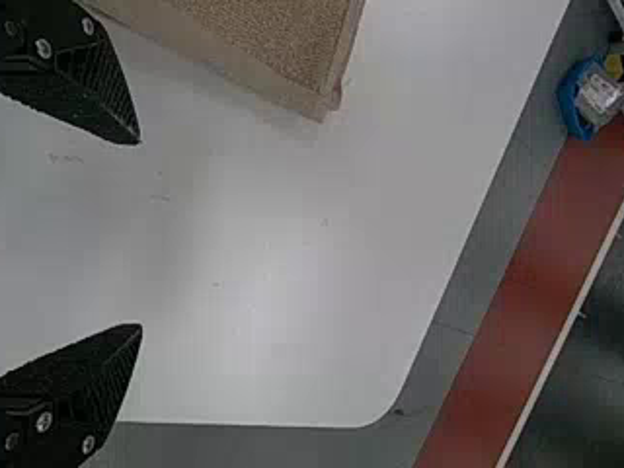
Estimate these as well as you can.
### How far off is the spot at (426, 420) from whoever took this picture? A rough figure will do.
About 194 cm.

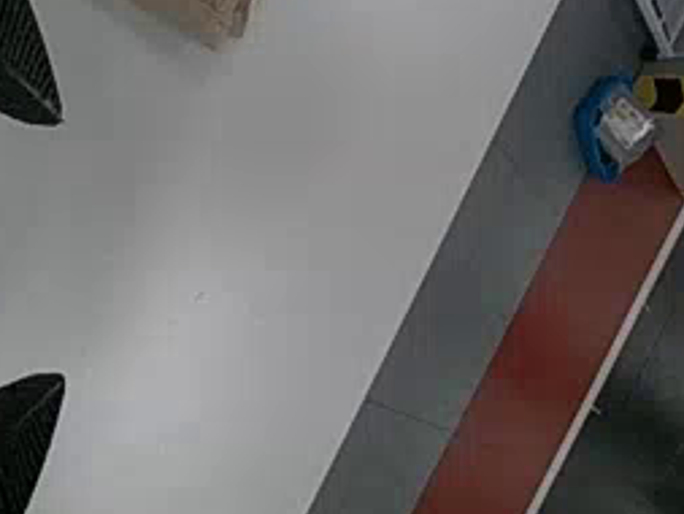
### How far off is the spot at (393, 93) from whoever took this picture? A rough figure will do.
About 35 cm.

